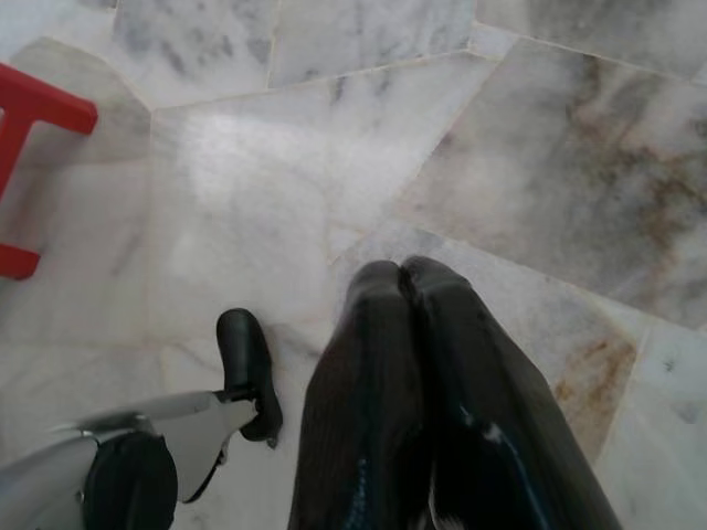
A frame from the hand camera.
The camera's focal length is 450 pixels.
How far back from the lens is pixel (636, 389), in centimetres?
60.6 centimetres
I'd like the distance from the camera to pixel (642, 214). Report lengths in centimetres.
61.7 centimetres
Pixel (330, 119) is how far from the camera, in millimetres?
705 millimetres
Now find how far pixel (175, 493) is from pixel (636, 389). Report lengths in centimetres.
58.6 centimetres
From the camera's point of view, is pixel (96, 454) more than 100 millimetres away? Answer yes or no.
Yes
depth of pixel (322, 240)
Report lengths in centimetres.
69.2 centimetres
